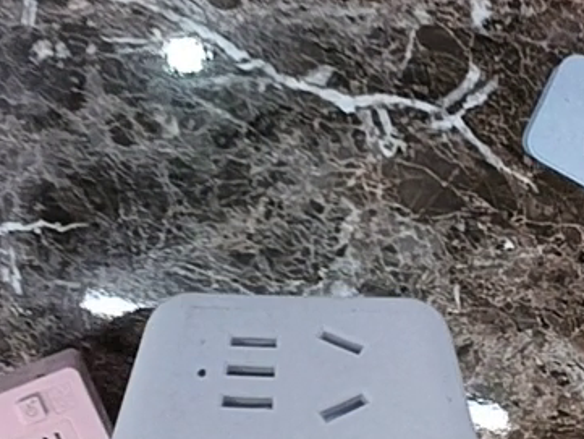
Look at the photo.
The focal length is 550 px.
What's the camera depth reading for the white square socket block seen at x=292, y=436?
Approximately 3 in
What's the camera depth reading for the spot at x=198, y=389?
Approximately 3 in
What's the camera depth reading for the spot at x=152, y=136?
Approximately 10 in
